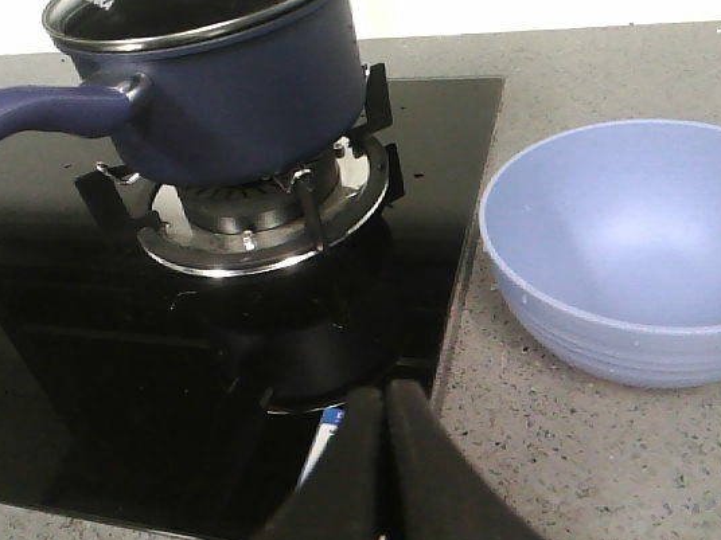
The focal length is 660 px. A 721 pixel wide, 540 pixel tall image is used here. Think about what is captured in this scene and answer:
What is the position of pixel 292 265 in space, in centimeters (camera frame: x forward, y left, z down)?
(40.2, 4.1, -0.3)

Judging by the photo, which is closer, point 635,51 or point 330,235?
point 330,235

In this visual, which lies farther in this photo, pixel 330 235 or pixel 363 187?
pixel 363 187

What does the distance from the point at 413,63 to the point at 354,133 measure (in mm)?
155

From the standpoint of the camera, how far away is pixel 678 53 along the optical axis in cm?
53.2

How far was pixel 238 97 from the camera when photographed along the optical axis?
33.4cm

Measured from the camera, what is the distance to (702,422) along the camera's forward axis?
0.283m

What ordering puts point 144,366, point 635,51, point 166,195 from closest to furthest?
1. point 144,366
2. point 166,195
3. point 635,51

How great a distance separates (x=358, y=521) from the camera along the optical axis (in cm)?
7.4

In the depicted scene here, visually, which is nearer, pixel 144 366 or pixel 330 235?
pixel 144 366

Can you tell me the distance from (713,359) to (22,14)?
777 mm

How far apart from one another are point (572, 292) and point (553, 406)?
0.067 metres

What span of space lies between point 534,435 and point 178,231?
26.4 cm

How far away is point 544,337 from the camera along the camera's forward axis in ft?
0.910

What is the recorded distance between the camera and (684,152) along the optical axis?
0.332 m

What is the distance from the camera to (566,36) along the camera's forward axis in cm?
58.8

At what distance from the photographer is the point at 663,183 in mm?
343

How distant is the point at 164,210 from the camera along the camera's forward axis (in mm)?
454

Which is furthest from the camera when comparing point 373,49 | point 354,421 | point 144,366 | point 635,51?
point 373,49

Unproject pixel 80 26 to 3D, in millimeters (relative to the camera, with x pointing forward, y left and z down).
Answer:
(345, 144, -126)

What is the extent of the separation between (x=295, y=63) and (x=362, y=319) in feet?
0.456

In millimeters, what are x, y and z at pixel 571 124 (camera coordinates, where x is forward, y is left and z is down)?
(482, -156, -108)
